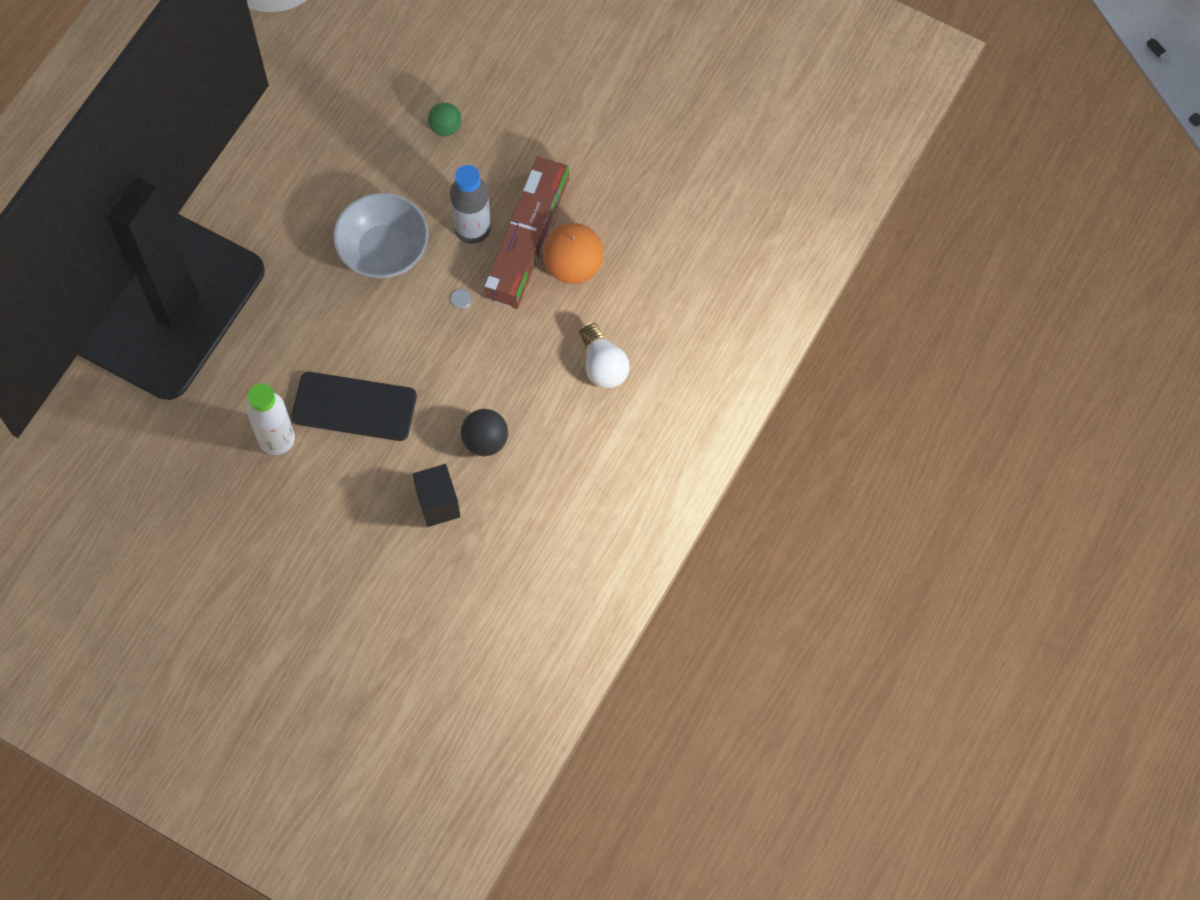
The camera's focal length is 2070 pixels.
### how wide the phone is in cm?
About 7 centimetres.

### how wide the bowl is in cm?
About 11 centimetres.

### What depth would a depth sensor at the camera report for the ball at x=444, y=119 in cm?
About 260 centimetres.

